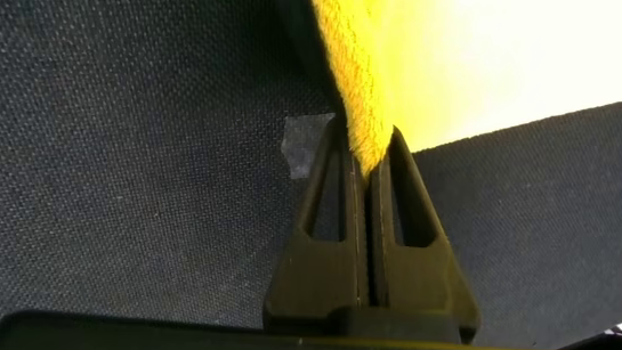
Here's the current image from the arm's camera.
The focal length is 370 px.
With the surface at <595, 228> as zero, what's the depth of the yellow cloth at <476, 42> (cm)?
-8.7 centimeters.

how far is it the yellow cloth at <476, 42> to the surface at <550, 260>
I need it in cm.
15.5 centimeters.

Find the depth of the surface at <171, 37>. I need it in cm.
10.5 centimeters.

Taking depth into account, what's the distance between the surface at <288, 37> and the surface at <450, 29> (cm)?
5.4 centimeters.

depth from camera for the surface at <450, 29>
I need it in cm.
12.0 centimeters.

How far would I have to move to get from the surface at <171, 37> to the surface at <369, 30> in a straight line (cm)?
5.6 centimeters.

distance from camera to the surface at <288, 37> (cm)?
11.4 centimeters.

